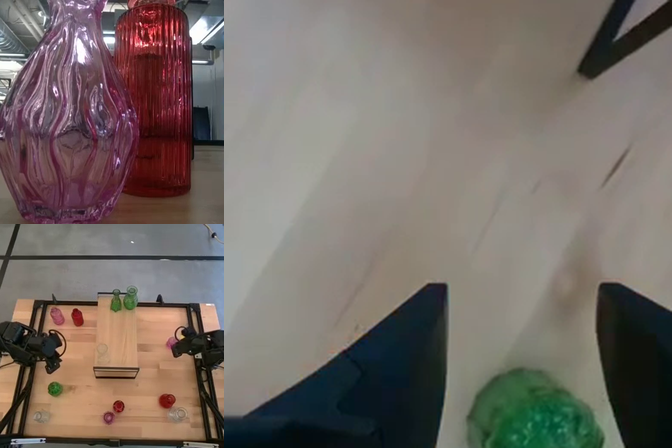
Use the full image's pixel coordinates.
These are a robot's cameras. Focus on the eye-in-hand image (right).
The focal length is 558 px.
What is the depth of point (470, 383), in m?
0.315
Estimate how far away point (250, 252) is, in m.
0.292
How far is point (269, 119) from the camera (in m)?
0.296
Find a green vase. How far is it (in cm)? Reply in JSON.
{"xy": [537, 441], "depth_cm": 26.3}
